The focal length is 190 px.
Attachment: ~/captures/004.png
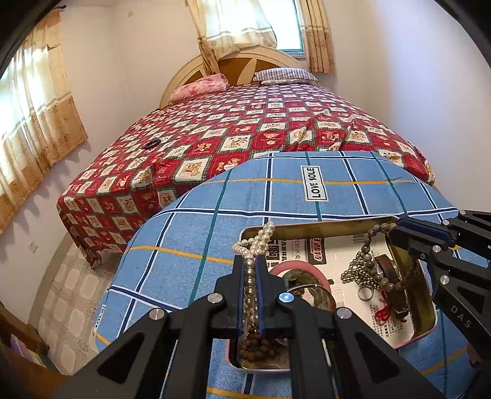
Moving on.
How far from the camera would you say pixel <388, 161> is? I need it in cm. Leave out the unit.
31.3
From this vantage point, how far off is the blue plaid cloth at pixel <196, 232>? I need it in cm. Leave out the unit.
26.7
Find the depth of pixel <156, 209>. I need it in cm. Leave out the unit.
54.1
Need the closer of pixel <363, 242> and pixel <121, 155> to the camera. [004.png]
pixel <363, 242>
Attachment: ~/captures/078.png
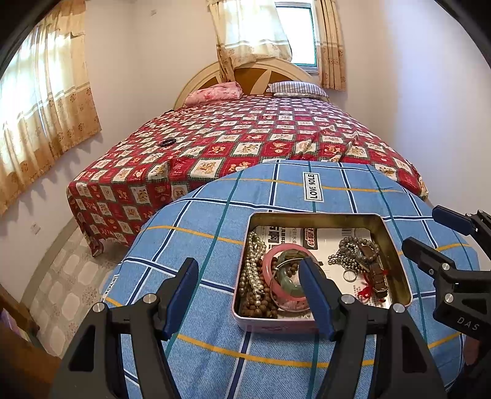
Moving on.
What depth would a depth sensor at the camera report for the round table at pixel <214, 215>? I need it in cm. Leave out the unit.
32.4
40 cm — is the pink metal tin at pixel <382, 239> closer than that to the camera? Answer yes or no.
yes
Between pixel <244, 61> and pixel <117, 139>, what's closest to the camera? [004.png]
pixel <117, 139>
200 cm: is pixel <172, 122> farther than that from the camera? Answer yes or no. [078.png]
no
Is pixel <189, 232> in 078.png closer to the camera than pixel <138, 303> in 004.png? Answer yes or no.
no
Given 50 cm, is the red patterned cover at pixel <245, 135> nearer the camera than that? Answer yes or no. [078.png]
no
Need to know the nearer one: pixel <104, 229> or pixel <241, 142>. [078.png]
pixel <241, 142>
